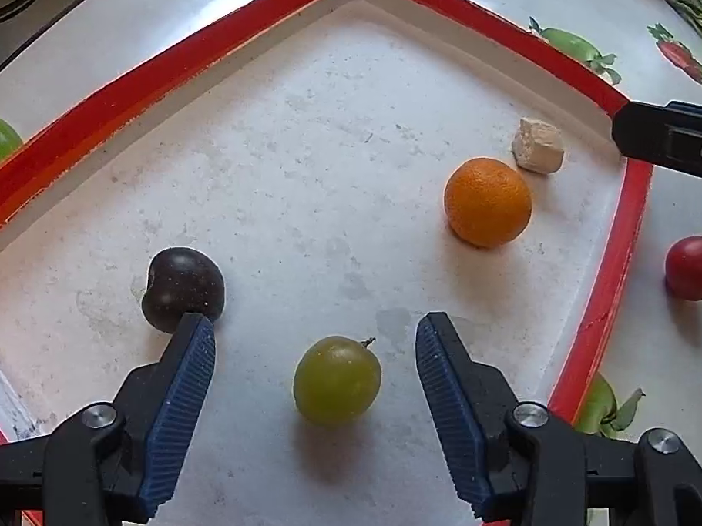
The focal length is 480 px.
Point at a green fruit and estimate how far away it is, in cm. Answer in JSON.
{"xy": [339, 371], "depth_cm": 13.1}
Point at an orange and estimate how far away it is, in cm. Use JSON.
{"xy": [485, 194], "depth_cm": 16.7}
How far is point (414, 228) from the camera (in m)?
0.188
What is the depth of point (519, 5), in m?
0.320
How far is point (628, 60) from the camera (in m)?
0.300
